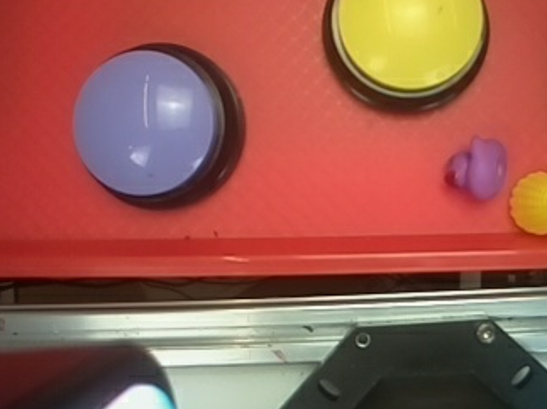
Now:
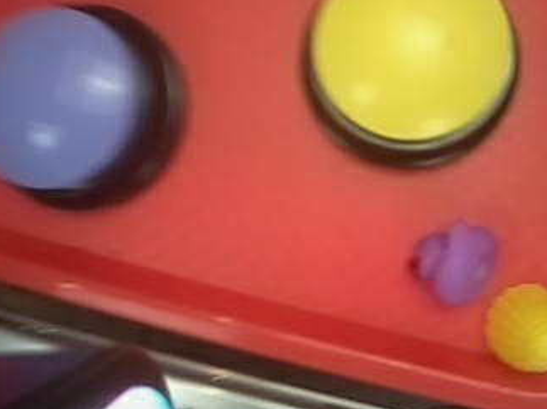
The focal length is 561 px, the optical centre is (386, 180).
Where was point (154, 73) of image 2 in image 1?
[219, 85]
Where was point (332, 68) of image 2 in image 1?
[354, 49]
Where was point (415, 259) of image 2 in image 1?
[450, 174]
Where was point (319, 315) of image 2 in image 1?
[387, 236]
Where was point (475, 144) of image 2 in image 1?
[470, 80]
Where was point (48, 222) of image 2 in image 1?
[156, 223]
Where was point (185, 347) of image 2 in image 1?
[293, 287]
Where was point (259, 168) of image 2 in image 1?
[312, 139]
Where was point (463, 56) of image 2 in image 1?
[448, 17]
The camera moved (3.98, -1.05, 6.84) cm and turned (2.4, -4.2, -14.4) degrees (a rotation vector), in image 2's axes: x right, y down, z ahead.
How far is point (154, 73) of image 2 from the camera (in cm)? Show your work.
Match in image 1: (219, 85)
Lens distortion: small
Without the rotation = (219, 85) rotated by (-2.4, 4.2, 14.4) degrees = (289, 78)
Disparity in x = 289 − 154 = 135 px
Pixels from centre = 289 − 386 = -97 px
Depth = (focal length × move right − pixels from centre × move ahead) ÷ disparity = (561 × 3.98 − (-97) × 6.84) ÷ 135 = (2232.78 − (-663.48)) ÷ 135 = 2896.26 ÷ 135 = 21.5 cm
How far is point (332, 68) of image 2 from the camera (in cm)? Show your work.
Match in image 1: (354, 49)
Lens distortion: small
Without the rotation = (354, 49) rotated by (-2.4, 4.2, 14.4) degrees = (425, 75)
Disparity in x = 425 − 332 = 93 px
Pixels from centre = 425 − 386 = 39 px
Depth = (focal length × move right − pixels from centre × move ahead) ÷ disparity = (561 × 3.98 − 39 × 6.84) ÷ 93 = (2232.78 − 266.76) ÷ 93 = 1966.02 ÷ 93 = 21.1 cm
